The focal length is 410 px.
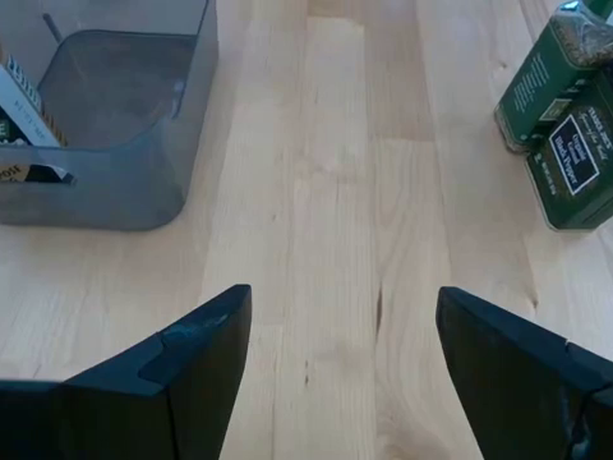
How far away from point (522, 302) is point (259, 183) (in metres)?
0.172

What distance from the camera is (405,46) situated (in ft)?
1.124

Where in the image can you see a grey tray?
[115,141]

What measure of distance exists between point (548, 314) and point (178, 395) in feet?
0.764

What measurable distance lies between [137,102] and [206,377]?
267 millimetres

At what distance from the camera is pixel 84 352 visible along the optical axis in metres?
0.208

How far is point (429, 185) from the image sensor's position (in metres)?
0.274

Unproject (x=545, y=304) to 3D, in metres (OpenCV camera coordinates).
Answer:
(0.137, 0.043, 0.238)

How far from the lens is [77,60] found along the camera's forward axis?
1.016 feet

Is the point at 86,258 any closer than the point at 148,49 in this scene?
Yes

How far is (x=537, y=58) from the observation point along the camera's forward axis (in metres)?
0.252

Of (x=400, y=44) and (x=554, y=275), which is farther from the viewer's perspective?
(x=400, y=44)

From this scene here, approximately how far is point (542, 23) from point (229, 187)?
32.1 centimetres

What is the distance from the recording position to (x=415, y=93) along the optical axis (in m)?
0.316

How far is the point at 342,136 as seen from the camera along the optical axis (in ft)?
0.952

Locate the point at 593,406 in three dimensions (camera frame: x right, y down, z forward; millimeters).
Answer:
(38, 23, 54)

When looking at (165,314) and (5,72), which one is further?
(165,314)

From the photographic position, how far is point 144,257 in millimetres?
236
